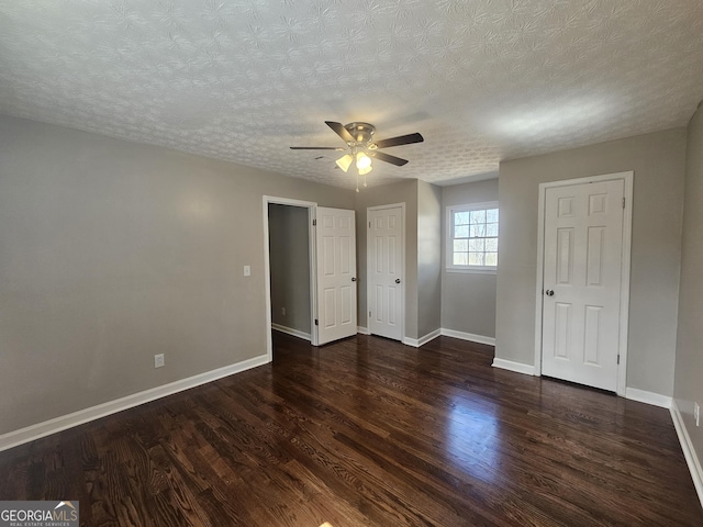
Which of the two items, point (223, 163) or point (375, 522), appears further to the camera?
point (223, 163)

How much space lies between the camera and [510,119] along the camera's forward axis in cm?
221

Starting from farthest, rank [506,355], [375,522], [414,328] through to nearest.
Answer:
[414,328]
[506,355]
[375,522]

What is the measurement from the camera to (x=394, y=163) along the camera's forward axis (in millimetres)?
2420

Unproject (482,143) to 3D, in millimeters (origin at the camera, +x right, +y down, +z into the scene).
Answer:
(1228, -1125, 2719)

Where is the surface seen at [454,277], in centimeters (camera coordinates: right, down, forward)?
(164, 22, 464)

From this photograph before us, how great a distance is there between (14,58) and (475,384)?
411 cm

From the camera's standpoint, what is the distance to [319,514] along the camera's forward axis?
5.19ft

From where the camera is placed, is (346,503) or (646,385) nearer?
(346,503)

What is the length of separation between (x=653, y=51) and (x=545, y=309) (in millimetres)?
2376

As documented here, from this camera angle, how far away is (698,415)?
1821 mm

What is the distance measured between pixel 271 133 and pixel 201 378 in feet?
8.54

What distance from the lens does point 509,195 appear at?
3.30 metres

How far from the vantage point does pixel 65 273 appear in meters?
2.33

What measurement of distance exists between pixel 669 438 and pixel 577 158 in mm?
2450

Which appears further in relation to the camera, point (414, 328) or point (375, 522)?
point (414, 328)

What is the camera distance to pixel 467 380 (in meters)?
3.13

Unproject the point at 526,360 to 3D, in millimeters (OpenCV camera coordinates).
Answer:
(1977, 1097, 3279)

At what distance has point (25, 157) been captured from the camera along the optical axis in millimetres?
2168

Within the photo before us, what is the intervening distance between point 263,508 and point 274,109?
2.48 metres

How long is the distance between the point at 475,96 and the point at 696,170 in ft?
5.58

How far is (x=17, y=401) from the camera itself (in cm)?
215

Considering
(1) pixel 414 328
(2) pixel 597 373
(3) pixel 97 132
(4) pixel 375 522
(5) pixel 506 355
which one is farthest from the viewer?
(1) pixel 414 328
